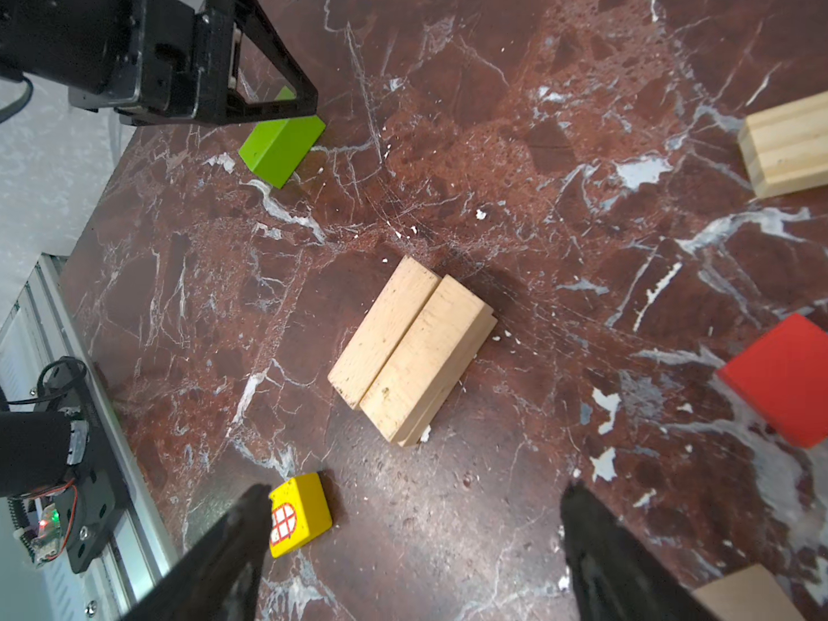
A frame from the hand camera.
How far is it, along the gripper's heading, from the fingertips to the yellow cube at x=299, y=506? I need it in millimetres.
Roughly 71 millimetres.
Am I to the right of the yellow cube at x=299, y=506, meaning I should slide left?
yes
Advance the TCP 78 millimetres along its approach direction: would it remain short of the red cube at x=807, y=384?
no
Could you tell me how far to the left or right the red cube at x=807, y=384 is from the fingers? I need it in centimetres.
Roughly 13.1 centimetres to the right for the red cube at x=807, y=384.
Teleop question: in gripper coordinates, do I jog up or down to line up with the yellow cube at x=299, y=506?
In gripper coordinates, the vertical direction toward the yellow cube at x=299, y=506 is down.
